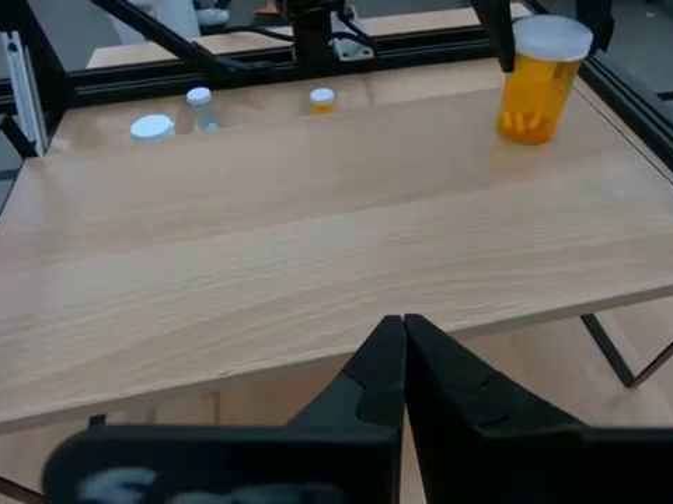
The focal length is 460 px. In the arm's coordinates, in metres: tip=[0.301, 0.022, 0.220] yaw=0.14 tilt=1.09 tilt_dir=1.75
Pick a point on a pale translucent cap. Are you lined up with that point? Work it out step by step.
Pale translucent cap: at (553, 39)
Where the gripper would land if lowered vertically: (397, 450)
Gap right in the picture ≈ 0.096 m
Gap up in the picture ≈ 0.194 m
Picture right, in the arm's axes = (cos(yaw), sin(yaw)) = (cos(0.14), sin(0.14)) = (0.990, 0.140)
Picture up, in the arm's axes = (-sin(yaw), cos(yaw)) = (-0.140, 0.990)
Move = gap right · picture right + gap up · picture up = 0.096 · (0.990, 0.140) + 0.194 · (-0.140, 0.990) = (0.068, 0.206) m
Target = tip + move = (0.301, 0.022) + (0.068, 0.206) = (0.369, 0.228) m
Length of the move = √(0.068² + 0.206²) = 0.217 m
Lined up (within 0.02 m)? 0.217 ≥ 0.02, so no
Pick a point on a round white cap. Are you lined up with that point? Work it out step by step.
Round white cap: at (153, 125)
Where the gripper would land if lowered vertically: (397, 450)
Gap right in the picture ≈ -0.219 m
Gap up in the picture ≈ 0.326 m
Picture right, in the arm's axes = (cos(yaw), sin(yaw)) = (cos(0.14), sin(0.14)) = (0.990, 0.140)
Picture up, in the arm's axes = (-sin(yaw), cos(yaw)) = (-0.140, 0.990)
Move = gap right · picture right + gap up · picture up = -0.219 · (0.990, 0.140) + 0.326 · (-0.140, 0.990) = (-0.262, 0.292) m
Target = tip + move = (0.301, 0.022) + (-0.262, 0.292) = (0.039, 0.314) m
Length of the move = √((-0.262)² + 0.292²) = 0.392 m
Lined up (within 0.02 m)? 0.392 ≥ 0.02, so no
